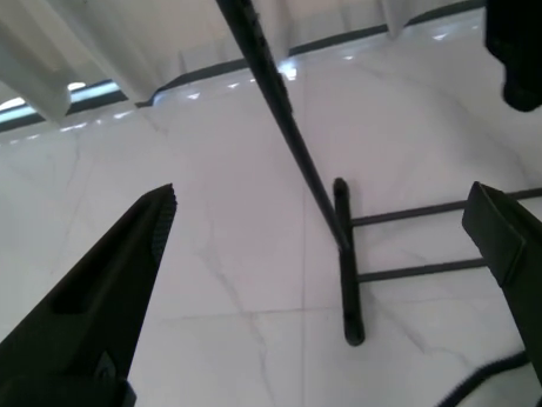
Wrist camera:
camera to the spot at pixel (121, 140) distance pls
142.1 cm.
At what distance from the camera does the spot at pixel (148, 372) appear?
89.9 cm.
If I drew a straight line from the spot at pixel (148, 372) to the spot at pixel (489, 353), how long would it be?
72.8 cm.
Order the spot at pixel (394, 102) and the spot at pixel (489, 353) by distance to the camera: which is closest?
The spot at pixel (489, 353).
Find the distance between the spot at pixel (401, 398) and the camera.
69.7 cm.
